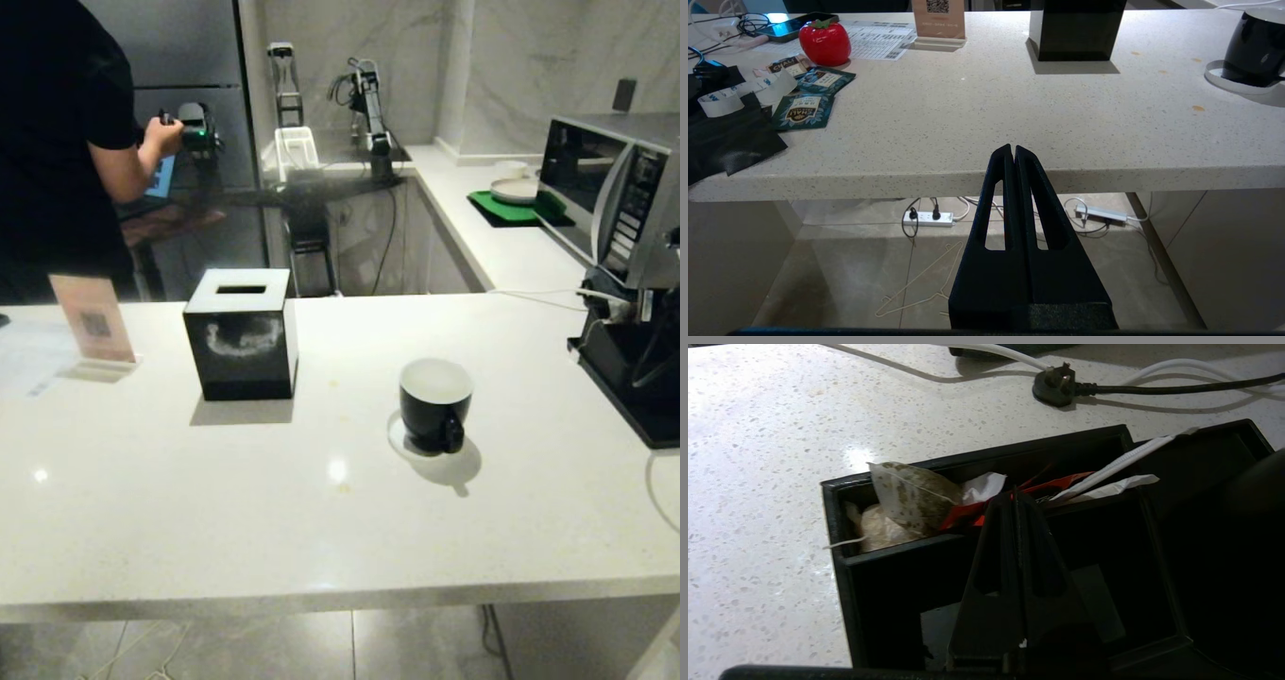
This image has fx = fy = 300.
**Distance between the pyramid tea bag at [912, 493] and the black organiser tray at [842, 530] please
Answer in centimetres. Round it. Number only.**
4

**Estimate the real-world distance between pixel [1217, 472] and pixel [963, 491]. Answer in centimetres. Round it. Number only.**
24

**Depth reading at pixel [1217, 472]? Answer in centimetres. Round it. Number only.**
27

**Pixel [882, 436] to pixel [851, 547], how far? Answer in centimetres. Round it. Number only.**
15

**depth of the pyramid tea bag at [912, 493]
Answer in centimetres. Round it. Number only.**
14

